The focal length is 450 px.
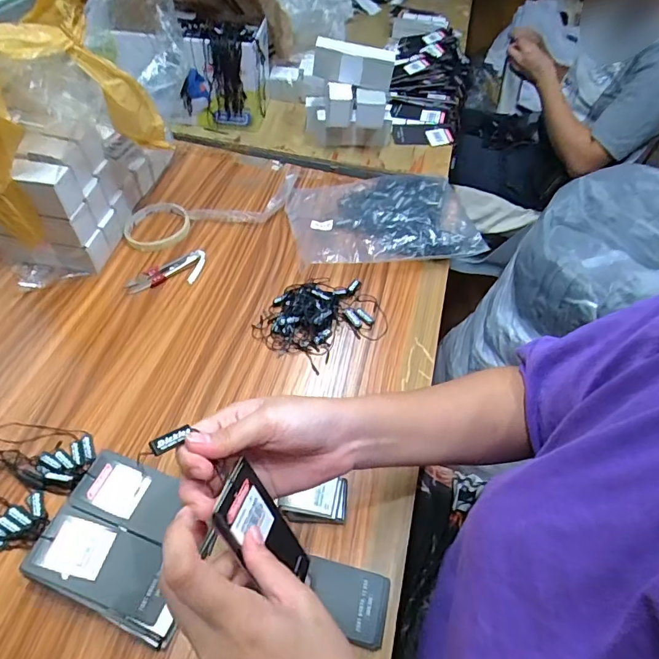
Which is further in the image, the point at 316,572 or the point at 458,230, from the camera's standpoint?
the point at 458,230

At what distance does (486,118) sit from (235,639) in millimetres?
1296

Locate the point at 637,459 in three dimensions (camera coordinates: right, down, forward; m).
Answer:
(0.154, 0.065, 0.224)

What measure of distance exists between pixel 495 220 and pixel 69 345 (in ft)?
3.232

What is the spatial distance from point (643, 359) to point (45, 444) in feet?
1.602

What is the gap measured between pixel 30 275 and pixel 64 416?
0.701ft

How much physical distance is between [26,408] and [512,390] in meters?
0.469

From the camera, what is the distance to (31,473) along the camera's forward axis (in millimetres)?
405

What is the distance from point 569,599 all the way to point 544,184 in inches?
40.56

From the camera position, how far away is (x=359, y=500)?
41.8cm

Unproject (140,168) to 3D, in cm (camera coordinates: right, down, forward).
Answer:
(-27.1, -23.2, 64.2)

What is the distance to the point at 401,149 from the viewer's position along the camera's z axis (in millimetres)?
761

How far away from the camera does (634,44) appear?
0.912 m

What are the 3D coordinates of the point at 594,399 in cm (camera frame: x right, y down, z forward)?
(16.9, 4.5, 28.5)

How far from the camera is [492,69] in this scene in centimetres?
165.4

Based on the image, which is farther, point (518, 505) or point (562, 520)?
point (518, 505)

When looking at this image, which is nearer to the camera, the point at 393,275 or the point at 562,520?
the point at 562,520

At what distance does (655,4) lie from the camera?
882mm

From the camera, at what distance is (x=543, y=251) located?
0.772m

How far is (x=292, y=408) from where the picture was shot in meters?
0.286

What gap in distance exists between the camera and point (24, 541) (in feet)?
1.229

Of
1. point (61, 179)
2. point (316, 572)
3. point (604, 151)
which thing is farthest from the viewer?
point (604, 151)

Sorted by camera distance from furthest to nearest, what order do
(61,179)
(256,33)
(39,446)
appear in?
1. (256,33)
2. (61,179)
3. (39,446)
